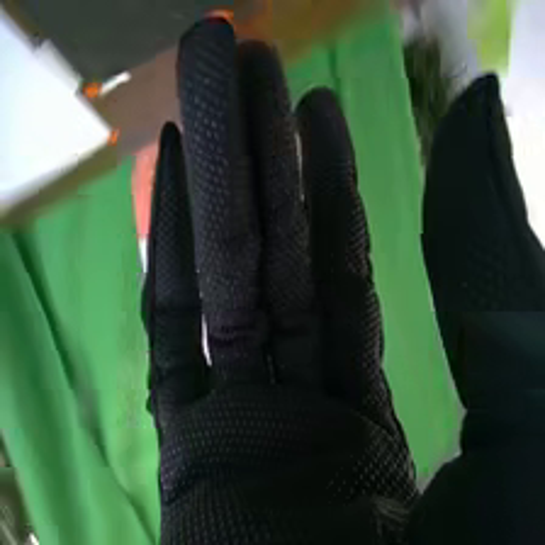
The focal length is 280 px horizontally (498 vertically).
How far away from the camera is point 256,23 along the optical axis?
0.285 meters

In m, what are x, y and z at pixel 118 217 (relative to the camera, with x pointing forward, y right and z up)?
(1.070, -0.615, 0.116)

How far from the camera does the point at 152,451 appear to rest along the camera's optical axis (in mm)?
1197

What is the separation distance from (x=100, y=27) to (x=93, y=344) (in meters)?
1.150

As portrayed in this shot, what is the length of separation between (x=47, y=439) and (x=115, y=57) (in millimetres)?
1277

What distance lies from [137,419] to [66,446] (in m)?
0.283

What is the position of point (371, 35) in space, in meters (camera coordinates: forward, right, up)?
(1.306, 0.459, 0.633)

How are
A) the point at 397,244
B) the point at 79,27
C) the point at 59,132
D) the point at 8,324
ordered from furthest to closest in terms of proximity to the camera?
1. the point at 397,244
2. the point at 8,324
3. the point at 59,132
4. the point at 79,27

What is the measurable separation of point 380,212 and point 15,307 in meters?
1.565

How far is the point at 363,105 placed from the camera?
1347 millimetres

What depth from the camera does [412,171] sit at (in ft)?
4.368

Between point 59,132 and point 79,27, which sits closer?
point 79,27

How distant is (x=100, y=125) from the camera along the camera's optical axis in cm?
27.5

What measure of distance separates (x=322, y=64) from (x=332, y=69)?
5.0 centimetres

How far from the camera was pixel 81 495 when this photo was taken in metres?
1.158

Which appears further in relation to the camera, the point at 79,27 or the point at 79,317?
the point at 79,317

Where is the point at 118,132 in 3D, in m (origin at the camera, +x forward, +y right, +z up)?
(0.301, -0.173, 0.085)

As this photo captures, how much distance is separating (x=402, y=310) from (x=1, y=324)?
1709 mm

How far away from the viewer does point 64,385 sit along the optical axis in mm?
1129

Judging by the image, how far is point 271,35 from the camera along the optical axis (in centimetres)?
32.1

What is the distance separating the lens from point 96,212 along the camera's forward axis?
1058 mm

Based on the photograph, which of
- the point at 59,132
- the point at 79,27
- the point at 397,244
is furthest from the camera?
the point at 397,244

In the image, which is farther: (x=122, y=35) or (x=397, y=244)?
(x=397, y=244)
